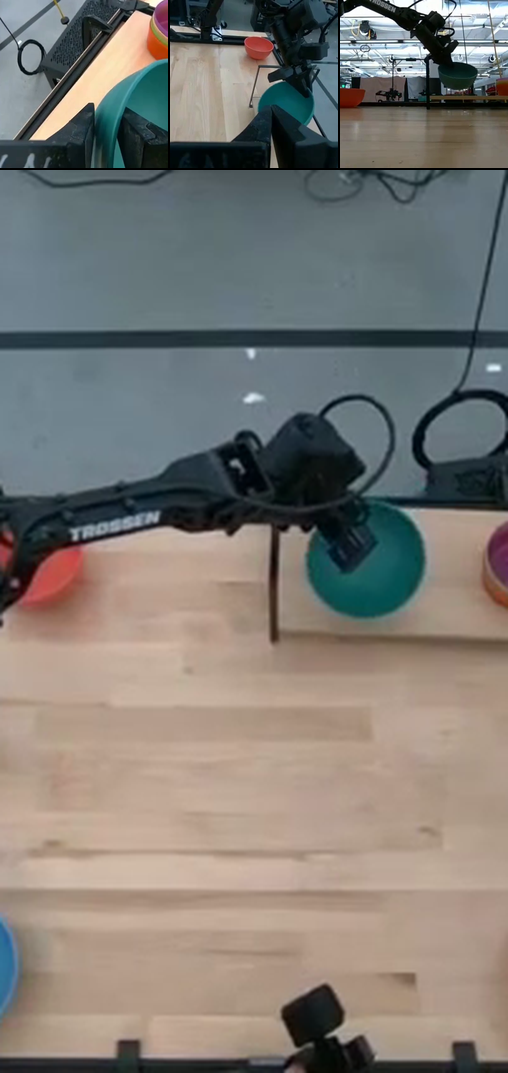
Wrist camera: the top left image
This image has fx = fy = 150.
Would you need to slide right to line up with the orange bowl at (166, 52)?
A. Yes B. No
A. Yes
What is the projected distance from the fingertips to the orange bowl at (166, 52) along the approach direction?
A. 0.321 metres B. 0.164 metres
B. 0.164 metres
